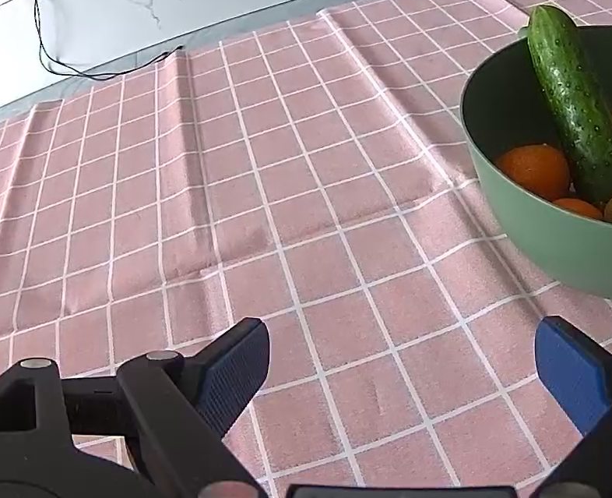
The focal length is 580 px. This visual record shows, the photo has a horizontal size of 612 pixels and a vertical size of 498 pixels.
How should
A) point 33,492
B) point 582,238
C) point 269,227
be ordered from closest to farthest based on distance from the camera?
point 33,492, point 582,238, point 269,227

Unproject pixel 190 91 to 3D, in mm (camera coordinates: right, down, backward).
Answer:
(-113, -146, -533)

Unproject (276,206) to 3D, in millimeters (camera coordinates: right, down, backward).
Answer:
(-20, -28, -387)

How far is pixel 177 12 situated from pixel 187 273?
4.888 ft

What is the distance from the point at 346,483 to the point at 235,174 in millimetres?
249

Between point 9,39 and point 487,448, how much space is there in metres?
1.759

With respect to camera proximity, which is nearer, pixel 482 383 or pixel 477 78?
pixel 482 383

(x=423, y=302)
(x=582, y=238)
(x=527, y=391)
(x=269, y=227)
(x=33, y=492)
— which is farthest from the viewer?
(x=269, y=227)

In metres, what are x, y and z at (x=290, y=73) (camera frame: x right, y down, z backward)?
(-0.016, -0.160, -0.520)

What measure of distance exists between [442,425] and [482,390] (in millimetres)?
27

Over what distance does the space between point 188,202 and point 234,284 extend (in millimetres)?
91

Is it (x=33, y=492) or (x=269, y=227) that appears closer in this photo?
(x=33, y=492)

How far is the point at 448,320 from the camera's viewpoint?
11.67 inches

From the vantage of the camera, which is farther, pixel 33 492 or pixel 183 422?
pixel 183 422

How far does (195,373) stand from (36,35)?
1760 mm

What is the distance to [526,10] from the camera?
0.525 meters

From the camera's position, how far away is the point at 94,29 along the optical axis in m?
1.583

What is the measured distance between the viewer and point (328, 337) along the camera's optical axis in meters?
0.308

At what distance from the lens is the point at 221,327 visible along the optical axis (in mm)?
328

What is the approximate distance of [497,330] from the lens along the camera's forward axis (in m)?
0.282

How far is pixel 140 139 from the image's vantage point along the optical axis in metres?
0.493

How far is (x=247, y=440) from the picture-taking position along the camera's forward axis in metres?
0.274

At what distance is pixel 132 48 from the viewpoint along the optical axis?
1662 millimetres
